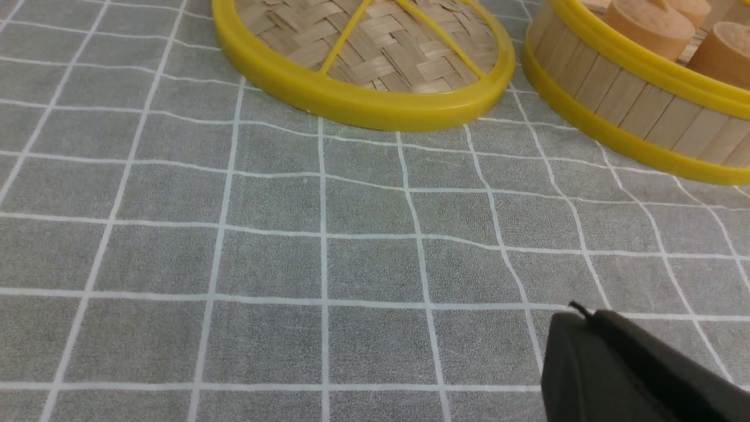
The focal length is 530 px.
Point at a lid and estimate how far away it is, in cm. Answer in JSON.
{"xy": [363, 99], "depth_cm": 30.8}
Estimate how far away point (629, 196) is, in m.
0.325
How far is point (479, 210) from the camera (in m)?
0.288
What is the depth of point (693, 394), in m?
0.085
